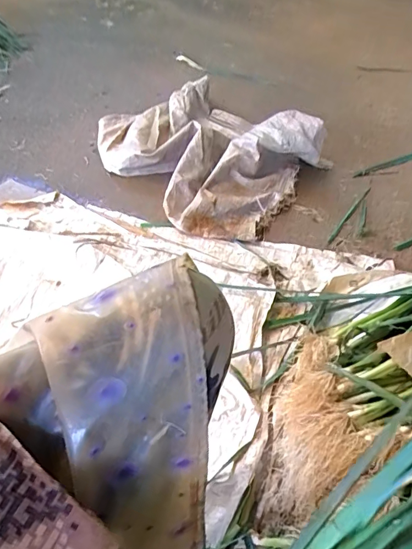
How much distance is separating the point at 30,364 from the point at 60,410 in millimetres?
48

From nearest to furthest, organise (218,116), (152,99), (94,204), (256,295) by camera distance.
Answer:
(256,295) → (94,204) → (218,116) → (152,99)

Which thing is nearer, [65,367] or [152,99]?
[65,367]

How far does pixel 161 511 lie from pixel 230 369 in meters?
0.365

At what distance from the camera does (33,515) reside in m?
0.293

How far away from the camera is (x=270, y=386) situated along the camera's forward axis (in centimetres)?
70.0

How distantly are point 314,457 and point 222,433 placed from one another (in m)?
0.171

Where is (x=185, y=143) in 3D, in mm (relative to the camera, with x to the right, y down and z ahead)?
(-51, -323, 1076)

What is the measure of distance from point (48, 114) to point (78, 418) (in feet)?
4.177

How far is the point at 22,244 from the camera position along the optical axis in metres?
0.963

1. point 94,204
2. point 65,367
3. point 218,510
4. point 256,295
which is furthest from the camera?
point 94,204

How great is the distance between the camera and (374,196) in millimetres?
1083

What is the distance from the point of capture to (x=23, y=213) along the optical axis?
3.363 ft

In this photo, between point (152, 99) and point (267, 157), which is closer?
point (267, 157)

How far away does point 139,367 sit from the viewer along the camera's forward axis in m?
0.329

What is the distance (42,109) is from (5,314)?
2.667 ft

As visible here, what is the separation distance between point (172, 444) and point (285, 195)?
761mm

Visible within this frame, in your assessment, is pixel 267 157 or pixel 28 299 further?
pixel 267 157

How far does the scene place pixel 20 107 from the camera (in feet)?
4.585

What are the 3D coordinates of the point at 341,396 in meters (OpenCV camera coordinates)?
(0.192, 0.174, 0.606)

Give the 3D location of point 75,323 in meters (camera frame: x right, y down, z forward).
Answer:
(-0.104, 0.039, 0.339)

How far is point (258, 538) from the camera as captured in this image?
22.65 inches

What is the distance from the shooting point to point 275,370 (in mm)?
749
